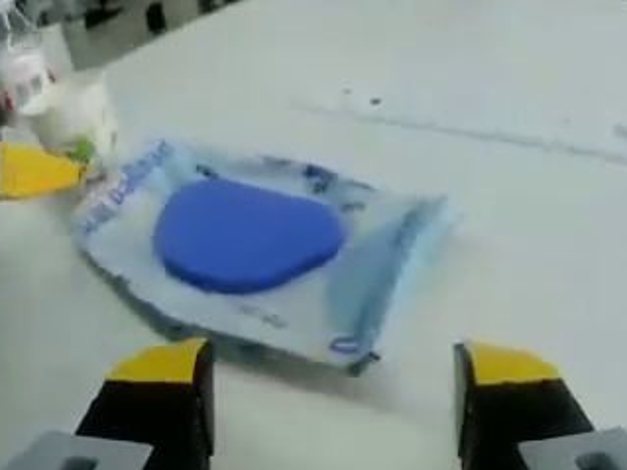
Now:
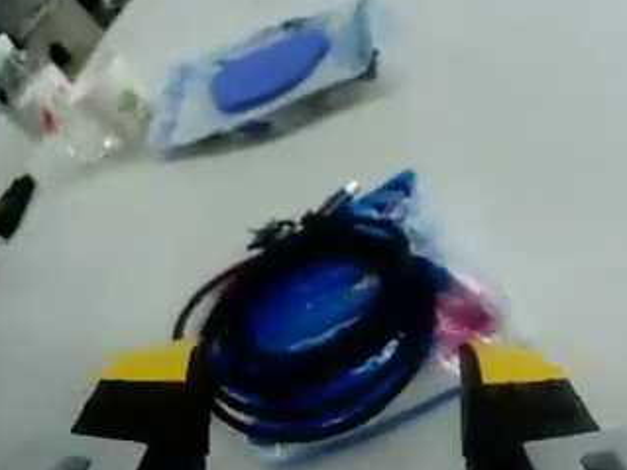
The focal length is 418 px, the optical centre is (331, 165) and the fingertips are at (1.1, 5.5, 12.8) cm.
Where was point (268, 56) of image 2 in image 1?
[259, 210]
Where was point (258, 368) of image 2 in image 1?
out of view
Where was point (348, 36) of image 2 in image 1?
[369, 259]
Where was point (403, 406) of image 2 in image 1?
out of view
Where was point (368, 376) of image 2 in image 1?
out of view
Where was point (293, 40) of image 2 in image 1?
[302, 208]
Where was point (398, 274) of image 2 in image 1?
out of view
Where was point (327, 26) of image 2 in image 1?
[353, 215]
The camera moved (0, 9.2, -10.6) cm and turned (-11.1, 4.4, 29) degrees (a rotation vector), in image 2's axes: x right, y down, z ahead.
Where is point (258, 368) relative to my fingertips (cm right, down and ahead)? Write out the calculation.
Match in image 1: out of view, so can't triangulate
Depth ~ 15.1 cm
Right of the camera ~ -2.9 cm
Down from the camera ~ 8.1 cm
Offset = (right, down, depth) - fingertips = (-2.9, 8.1, 15.1) - (1.1, 5.5, 12.8) = (-4.0, 2.6, 2.3) cm
Between the fingers? no
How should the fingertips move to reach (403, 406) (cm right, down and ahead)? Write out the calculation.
Match in image 1: out of view, so can't triangulate
Depth ~ 14.6 cm
Right of the camera ~ 2.9 cm
Down from the camera ~ 9.7 cm
Offset = (right, down, depth) - fingertips = (2.9, 9.7, 14.6) - (1.1, 5.5, 12.8) = (1.8, 4.2, 1.8) cm
Between the fingers? no
